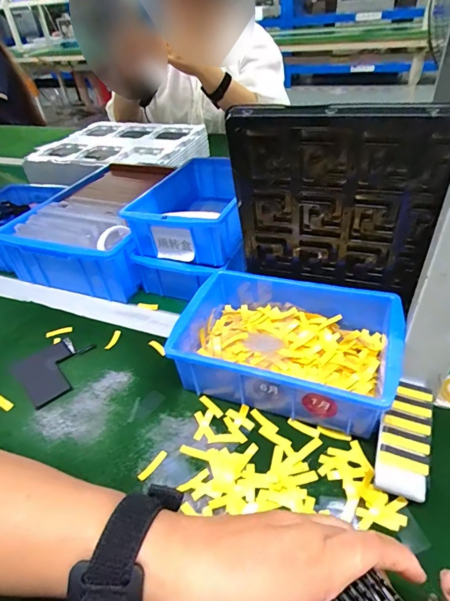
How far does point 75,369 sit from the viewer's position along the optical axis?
41.8 cm

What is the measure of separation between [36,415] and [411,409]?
347 mm

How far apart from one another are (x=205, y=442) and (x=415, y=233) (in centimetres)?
26.0

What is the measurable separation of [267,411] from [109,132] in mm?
835

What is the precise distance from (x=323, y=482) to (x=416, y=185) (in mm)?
246

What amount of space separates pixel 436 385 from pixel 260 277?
7.65 inches

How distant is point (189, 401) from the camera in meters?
0.37

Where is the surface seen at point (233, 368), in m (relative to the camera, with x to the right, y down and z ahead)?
(0.007, 0.057, 0.317)

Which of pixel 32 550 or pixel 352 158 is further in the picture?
pixel 352 158

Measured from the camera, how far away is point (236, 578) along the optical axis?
0.18 metres

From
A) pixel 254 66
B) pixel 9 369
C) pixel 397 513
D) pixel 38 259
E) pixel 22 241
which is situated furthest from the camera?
pixel 254 66

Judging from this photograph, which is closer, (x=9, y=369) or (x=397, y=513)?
(x=397, y=513)

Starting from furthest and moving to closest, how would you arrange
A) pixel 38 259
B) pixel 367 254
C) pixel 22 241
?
pixel 38 259
pixel 22 241
pixel 367 254

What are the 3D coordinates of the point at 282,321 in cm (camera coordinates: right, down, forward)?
(6.1, 2.2, 39.9)

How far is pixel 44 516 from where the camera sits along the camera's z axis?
194 millimetres

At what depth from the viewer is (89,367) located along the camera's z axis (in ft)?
1.37

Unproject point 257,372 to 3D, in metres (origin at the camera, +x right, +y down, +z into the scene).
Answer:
(0.027, 0.060, 0.313)

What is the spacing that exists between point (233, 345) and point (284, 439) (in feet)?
0.34

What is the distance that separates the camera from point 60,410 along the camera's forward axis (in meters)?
0.37

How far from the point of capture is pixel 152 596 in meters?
0.17

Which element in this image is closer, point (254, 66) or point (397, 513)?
point (397, 513)

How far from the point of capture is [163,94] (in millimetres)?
1131

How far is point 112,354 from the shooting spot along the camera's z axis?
433 millimetres
